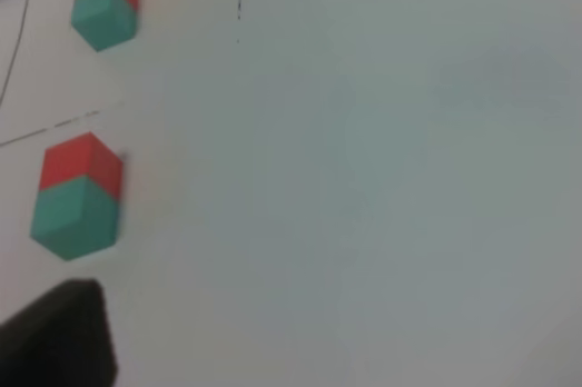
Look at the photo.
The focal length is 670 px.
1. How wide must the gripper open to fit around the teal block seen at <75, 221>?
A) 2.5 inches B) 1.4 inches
A
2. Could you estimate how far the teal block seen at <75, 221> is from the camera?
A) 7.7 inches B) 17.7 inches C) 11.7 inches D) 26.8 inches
B
